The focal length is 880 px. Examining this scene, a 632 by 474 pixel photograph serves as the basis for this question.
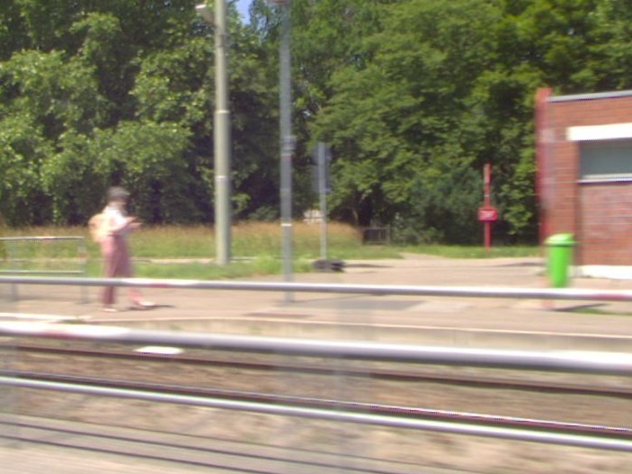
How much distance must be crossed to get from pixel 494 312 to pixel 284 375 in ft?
14.9

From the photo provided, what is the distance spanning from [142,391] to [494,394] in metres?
2.98

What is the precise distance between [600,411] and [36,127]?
3959 cm

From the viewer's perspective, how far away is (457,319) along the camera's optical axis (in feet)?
37.3

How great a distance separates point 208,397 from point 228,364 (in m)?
1.64

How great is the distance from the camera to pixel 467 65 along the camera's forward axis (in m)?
45.1

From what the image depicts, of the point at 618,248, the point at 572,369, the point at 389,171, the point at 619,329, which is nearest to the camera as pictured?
the point at 572,369

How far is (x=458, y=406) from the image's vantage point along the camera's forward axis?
7443 mm

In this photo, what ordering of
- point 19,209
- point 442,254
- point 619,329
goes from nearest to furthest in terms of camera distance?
point 619,329, point 442,254, point 19,209

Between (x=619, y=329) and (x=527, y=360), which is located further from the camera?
(x=619, y=329)

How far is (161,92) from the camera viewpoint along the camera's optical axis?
42.9m

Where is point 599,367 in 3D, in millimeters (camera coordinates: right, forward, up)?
(2626, 9114, -1200)

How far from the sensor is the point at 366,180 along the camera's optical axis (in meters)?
42.2

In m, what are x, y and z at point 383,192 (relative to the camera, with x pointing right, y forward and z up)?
(3.13, 45.40, 2.16)

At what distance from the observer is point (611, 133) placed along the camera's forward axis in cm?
1758

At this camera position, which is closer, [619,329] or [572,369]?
[572,369]

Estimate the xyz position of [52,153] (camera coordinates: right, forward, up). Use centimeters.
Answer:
(-1264, 4103, 391)

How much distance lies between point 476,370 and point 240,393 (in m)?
3.15

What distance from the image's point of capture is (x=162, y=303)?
13523 millimetres

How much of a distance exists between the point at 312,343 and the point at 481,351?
5.94ft

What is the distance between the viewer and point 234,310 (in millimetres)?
12180

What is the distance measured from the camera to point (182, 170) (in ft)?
137

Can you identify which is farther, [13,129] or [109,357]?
[13,129]
